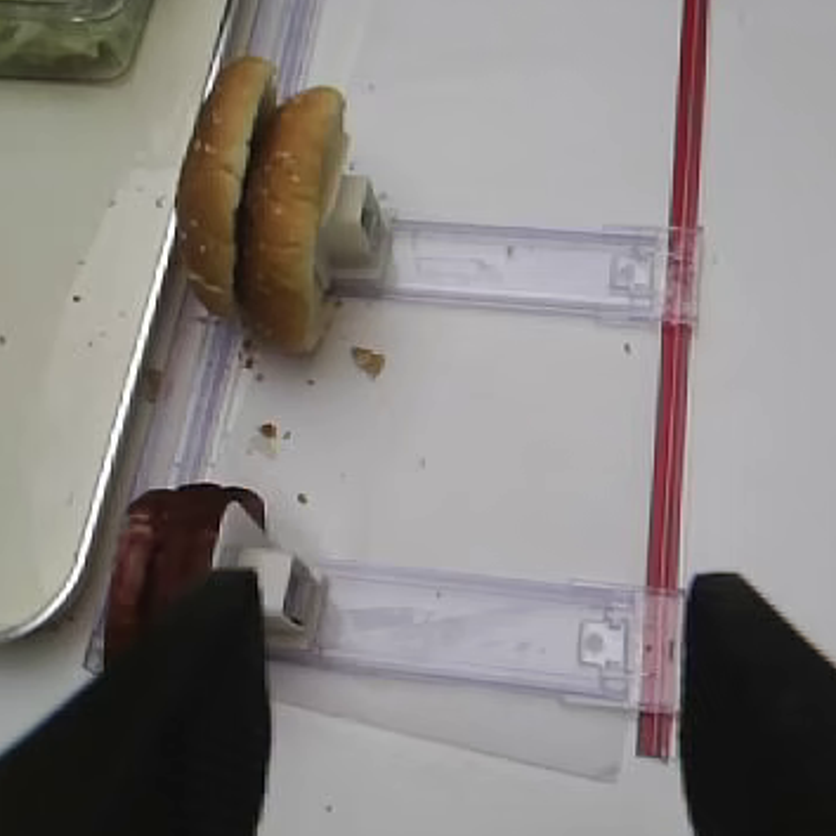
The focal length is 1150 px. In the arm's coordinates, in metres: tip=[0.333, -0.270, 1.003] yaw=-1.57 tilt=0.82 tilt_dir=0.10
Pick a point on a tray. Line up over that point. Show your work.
Tray: at (53, 175)
Going straight down, the gripper lands at: (558, 809)
Error right in the image ≈ -0.193 m
Error up in the image ≈ 0.233 m
Image right, in the arm's axes = (cos(yaw), sin(yaw)) = (cos(-1.57), sin(-1.57)) = (0.001, -1.000)
Image up, in the arm's axes = (-sin(yaw), cos(yaw)) = (1.000, 0.001)
Move = error right · image right + error up · image up = -0.193 · (0.001, -1.000) + 0.233 · (1.000, 0.001) = (0.233, 0.193) m
Target = tip + move = (0.333, -0.270) + (0.233, 0.193) = (0.566, -0.077) m
Length of the move = √(0.233² + 0.193²) = 0.303 m
Lined up to begin with (within 0.02 m)? 0.303 ≥ 0.02, so no
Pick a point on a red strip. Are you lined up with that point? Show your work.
Red strip: at (655, 726)
Going straight down, the gripper lands at: (558, 809)
Error right in the image ≈ 0.031 m
Error up in the image ≈ 0.024 m
Image right, in the arm's axes = (cos(yaw), sin(yaw)) = (cos(-1.57), sin(-1.57)) = (0.001, -1.000)
Image up, in the arm's axes = (-sin(yaw), cos(yaw)) = (1.000, 0.001)
Move = error right · image right + error up · image up = 0.031 · (0.001, -1.000) + 0.024 · (1.000, 0.001) = (0.024, -0.031) m
Target = tip + move = (0.333, -0.270) + (0.024, -0.031) = (0.357, -0.301) m
Length of the move = √(0.024² + (-0.031)²) = 0.039 m
Lined up (within 0.02 m)? 0.039 ≥ 0.02, so no
